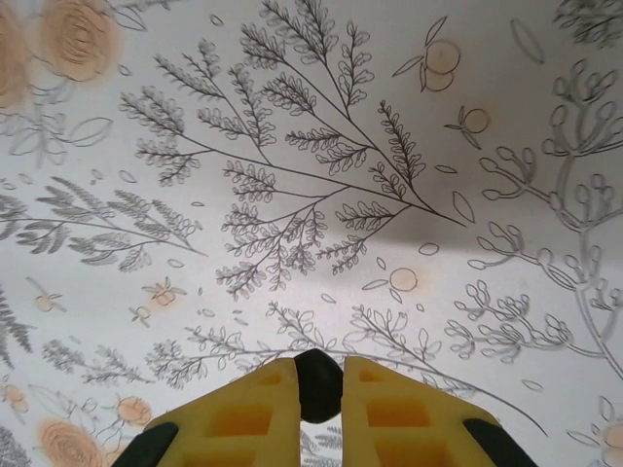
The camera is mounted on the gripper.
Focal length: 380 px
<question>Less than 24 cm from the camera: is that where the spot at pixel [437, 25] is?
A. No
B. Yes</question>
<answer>B</answer>
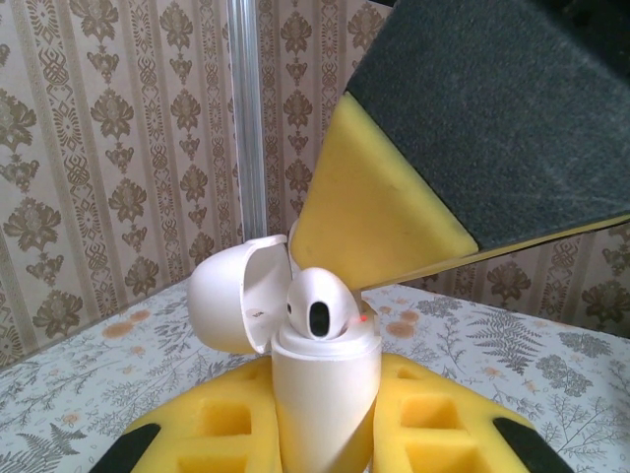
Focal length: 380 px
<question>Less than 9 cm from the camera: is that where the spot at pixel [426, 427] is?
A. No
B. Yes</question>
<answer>B</answer>
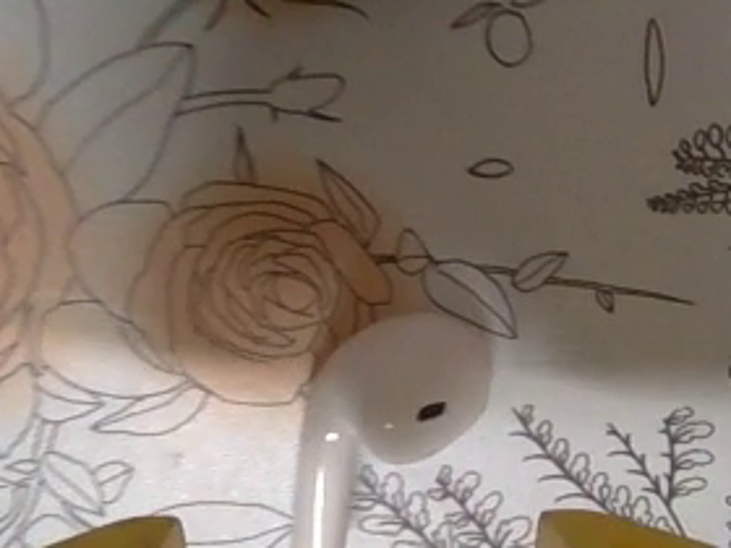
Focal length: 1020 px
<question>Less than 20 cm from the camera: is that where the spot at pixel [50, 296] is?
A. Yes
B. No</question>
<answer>A</answer>
